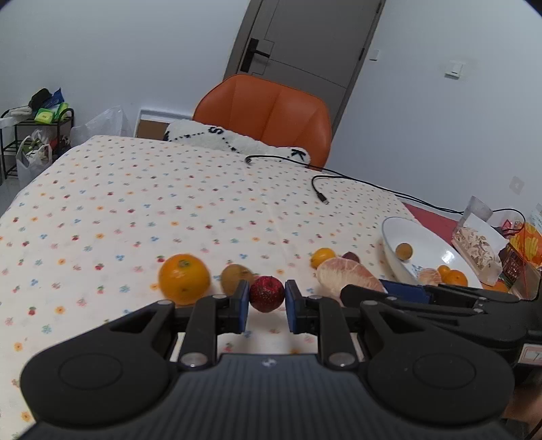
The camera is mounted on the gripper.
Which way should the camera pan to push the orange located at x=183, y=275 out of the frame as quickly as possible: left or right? right
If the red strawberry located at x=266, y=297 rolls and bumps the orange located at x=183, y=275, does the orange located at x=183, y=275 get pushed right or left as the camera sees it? left
